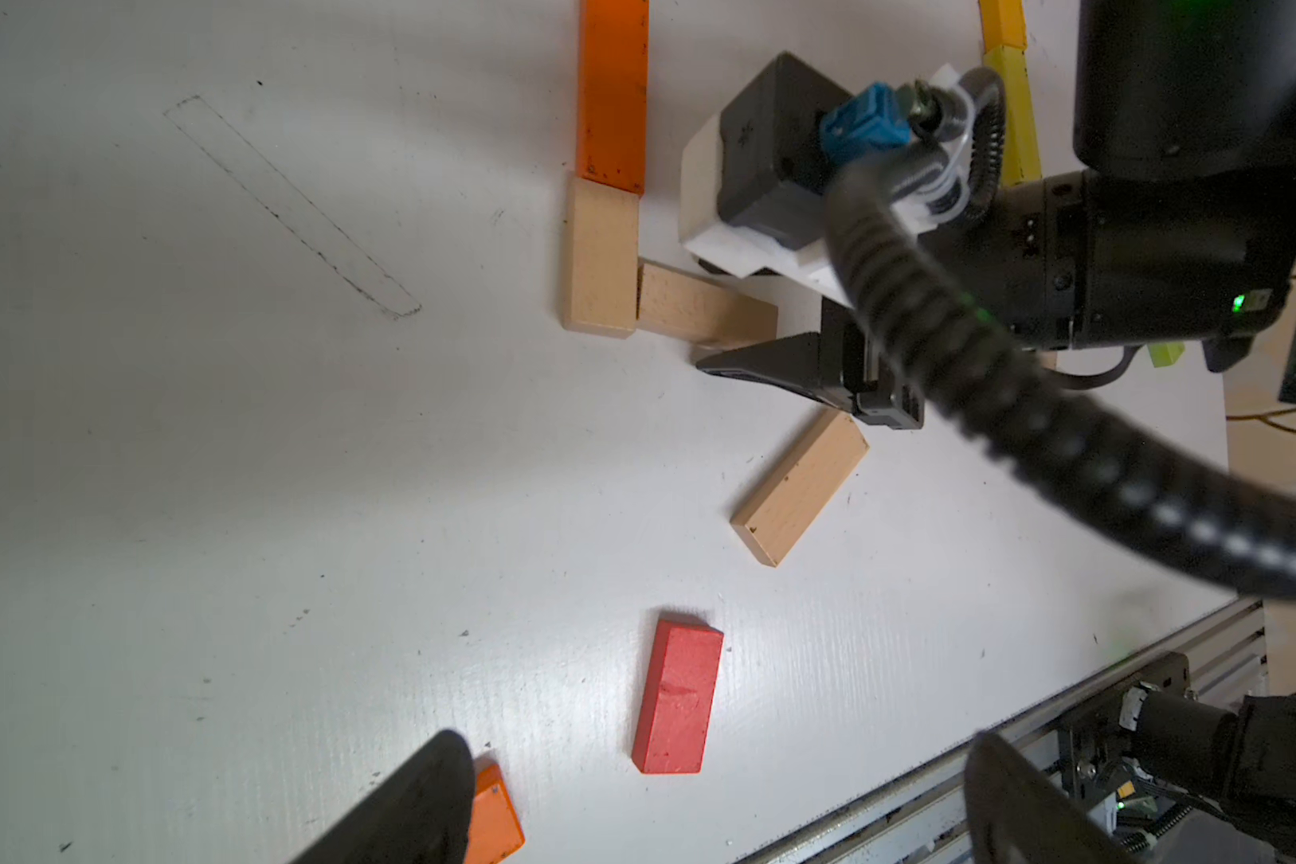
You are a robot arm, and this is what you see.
What's the z-distance of the red plank from the camera in cm? Return JSON.
Answer:
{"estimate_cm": 24.0}
Quick one: is the red plank under 7.2 cm wide? Return JSON.
Answer:
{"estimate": true}
